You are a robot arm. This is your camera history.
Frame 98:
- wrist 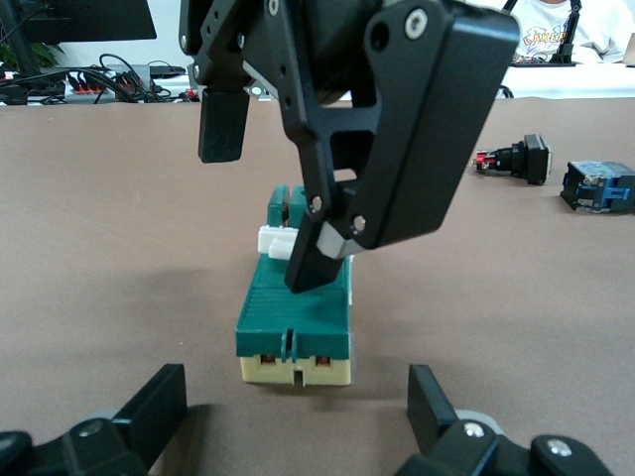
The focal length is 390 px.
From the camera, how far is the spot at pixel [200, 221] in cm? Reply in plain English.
28.9 centimeters or so.
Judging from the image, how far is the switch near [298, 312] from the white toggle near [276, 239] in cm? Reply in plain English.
I get 3.8 centimeters.
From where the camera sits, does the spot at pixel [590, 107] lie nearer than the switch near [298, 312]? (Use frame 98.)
Nope
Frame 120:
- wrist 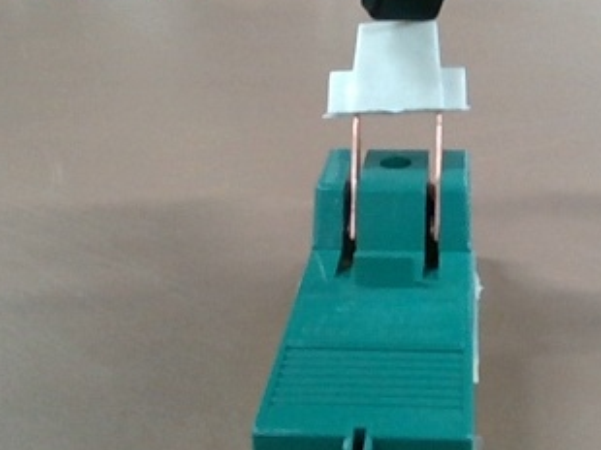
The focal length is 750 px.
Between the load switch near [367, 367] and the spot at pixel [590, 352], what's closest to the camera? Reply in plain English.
The load switch near [367, 367] sits closer.
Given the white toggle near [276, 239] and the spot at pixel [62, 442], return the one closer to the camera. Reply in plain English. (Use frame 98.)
The nearer one is the spot at pixel [62, 442].
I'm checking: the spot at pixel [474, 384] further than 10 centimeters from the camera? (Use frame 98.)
Yep
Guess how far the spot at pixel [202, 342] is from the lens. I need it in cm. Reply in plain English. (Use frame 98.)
17.9 centimeters from the camera.
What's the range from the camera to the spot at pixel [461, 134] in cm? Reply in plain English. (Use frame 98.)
That's 10.2 centimeters.
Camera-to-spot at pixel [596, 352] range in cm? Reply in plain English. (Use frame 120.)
About 20.2 centimeters.
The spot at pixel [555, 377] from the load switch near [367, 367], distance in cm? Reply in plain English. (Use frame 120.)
Roughly 6.6 centimeters.
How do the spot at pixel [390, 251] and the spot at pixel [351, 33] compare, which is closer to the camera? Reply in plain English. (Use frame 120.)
I'd say the spot at pixel [390, 251].
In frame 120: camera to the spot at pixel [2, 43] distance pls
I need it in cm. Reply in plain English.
Depth: 58.3 centimeters.
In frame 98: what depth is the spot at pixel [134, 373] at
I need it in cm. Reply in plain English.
Somewhere near 16.4 centimeters.
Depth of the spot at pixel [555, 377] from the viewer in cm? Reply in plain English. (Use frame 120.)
Estimated at 19.4 centimeters.
